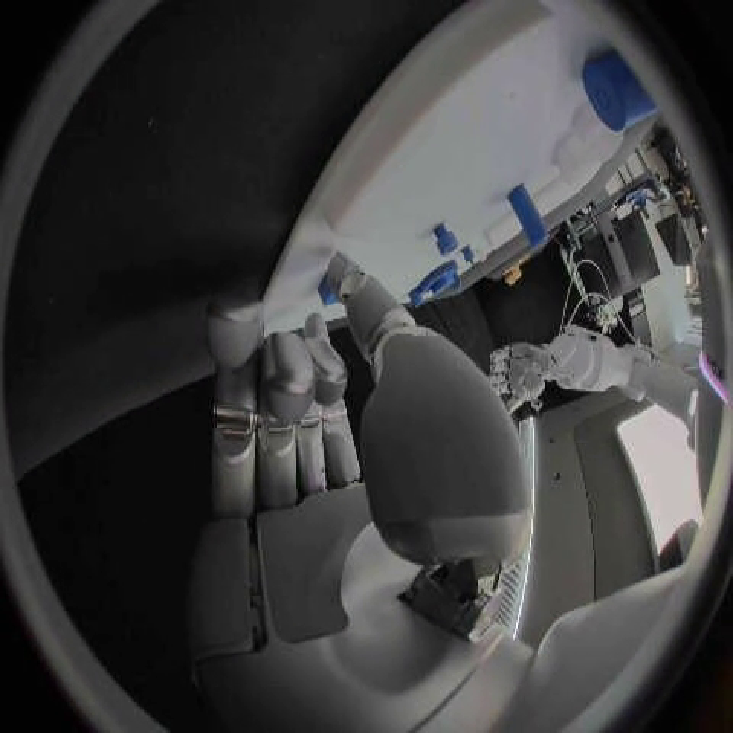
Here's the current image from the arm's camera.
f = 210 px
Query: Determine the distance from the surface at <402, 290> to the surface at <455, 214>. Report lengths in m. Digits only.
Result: 0.151
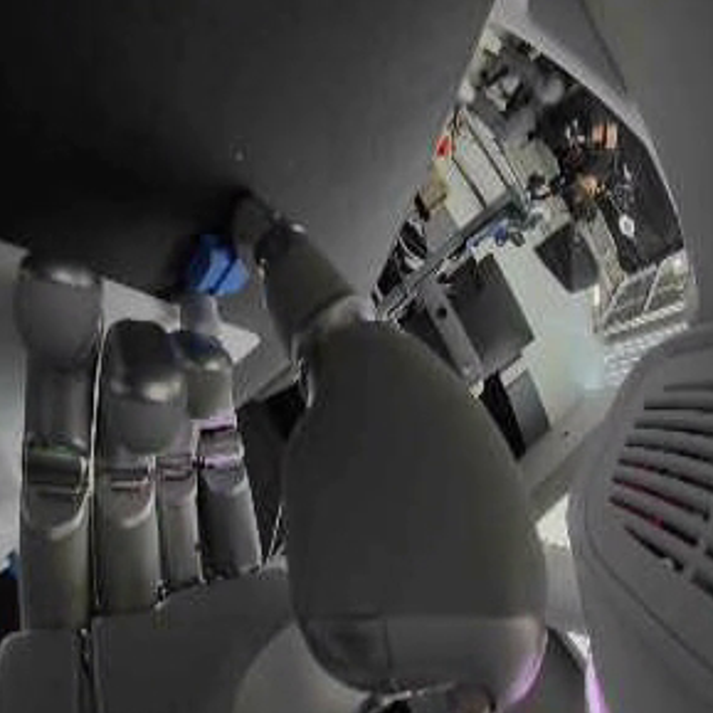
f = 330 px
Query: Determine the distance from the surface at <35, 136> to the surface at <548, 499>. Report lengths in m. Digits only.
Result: 2.672
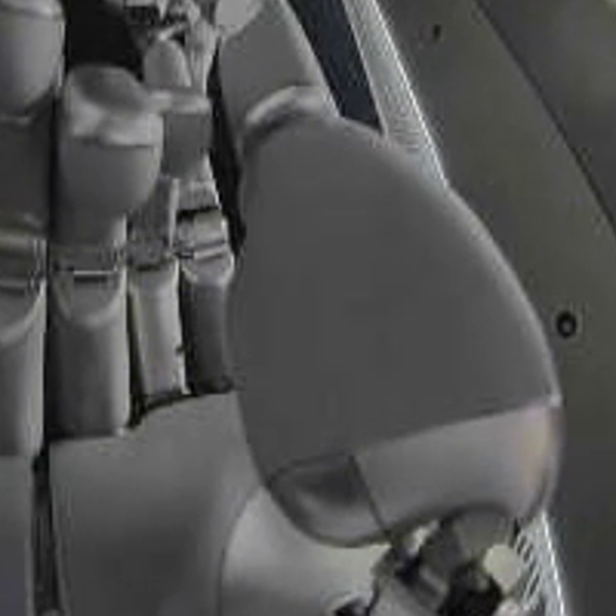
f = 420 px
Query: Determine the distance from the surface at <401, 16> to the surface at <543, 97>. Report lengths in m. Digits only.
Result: 1.053
